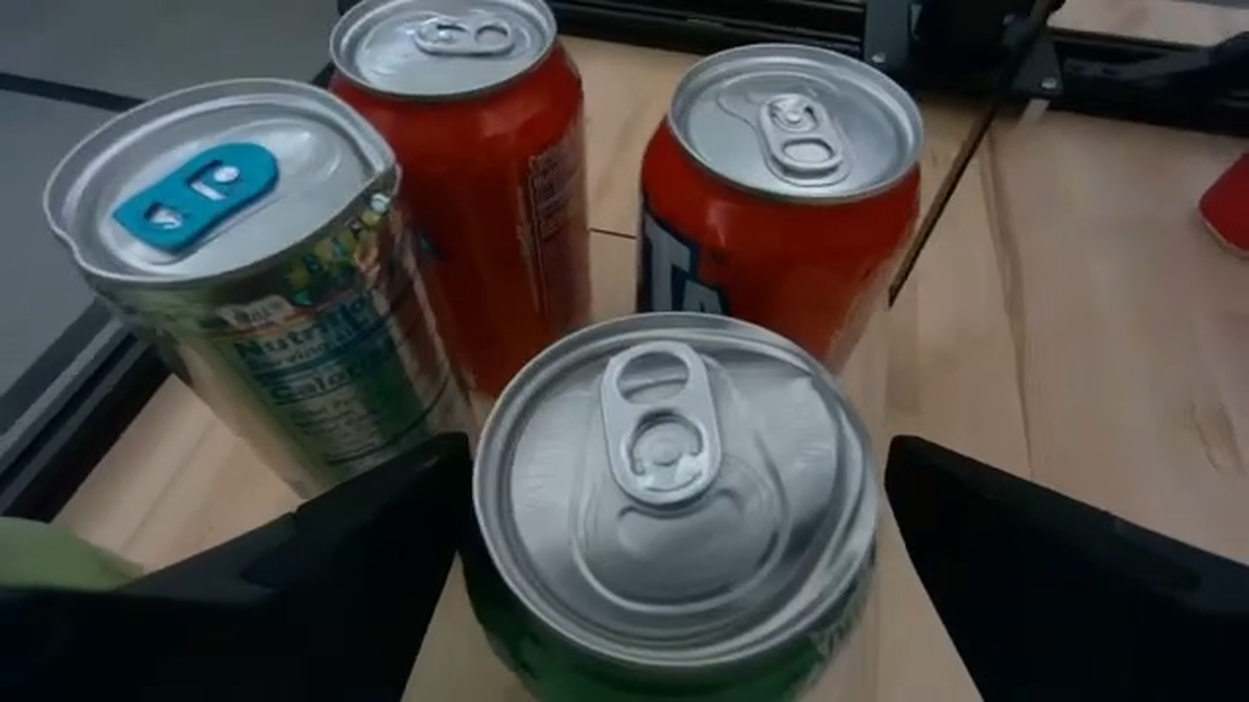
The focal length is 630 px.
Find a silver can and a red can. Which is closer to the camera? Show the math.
Silver can: pixel (227, 225), depth ≈ 9.9 cm
Red can: pixel (787, 143), depth ≈ 12.7 cm
Comparison: 9.9 < 12.7
Closer to the camera: silver can
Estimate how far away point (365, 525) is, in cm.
7.1
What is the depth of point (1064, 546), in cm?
7.0
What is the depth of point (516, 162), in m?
0.150
